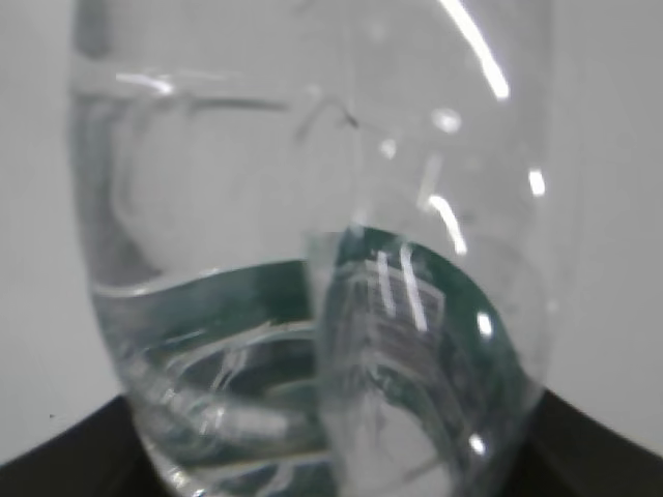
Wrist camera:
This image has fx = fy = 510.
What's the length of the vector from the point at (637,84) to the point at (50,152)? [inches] Around 14.1 inches, point to point.
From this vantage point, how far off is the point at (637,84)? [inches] It's about 12.3 inches away.
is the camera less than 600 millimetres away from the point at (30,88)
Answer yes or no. Yes.
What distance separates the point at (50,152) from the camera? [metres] The depth is 0.308 metres.
